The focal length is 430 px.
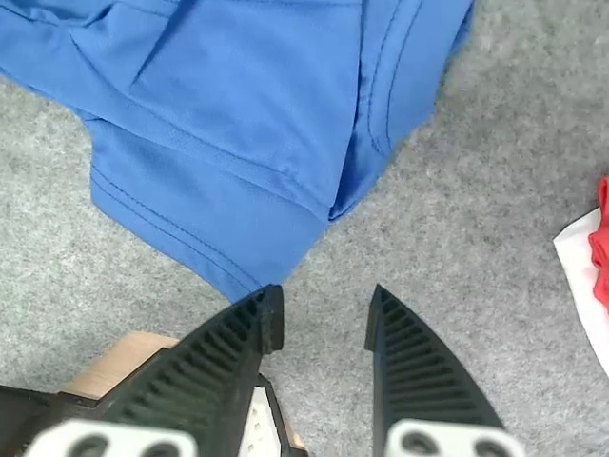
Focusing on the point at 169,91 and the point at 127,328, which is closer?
the point at 169,91

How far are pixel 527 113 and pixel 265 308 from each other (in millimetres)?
168

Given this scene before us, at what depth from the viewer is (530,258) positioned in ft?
0.787

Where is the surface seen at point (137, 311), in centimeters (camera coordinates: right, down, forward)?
(-10.0, 4.7, 24.5)

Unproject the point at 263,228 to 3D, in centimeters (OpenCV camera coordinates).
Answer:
(-2.7, -0.1, 22.8)

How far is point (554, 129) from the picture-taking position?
0.704 ft

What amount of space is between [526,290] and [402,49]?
158 mm

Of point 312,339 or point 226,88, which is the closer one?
point 226,88

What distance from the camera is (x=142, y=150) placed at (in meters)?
0.204

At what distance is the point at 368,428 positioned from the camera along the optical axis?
274 millimetres

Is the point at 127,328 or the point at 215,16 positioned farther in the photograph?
the point at 127,328

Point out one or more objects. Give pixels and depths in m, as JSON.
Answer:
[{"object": "grey table", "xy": [495, 170], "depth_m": 0.221}]

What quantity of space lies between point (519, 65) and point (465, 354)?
16.4cm

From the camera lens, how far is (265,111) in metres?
0.189

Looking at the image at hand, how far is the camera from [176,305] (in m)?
0.244

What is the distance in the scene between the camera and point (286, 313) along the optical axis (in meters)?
0.248

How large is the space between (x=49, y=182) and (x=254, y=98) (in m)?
0.117

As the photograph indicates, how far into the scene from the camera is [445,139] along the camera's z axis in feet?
0.706
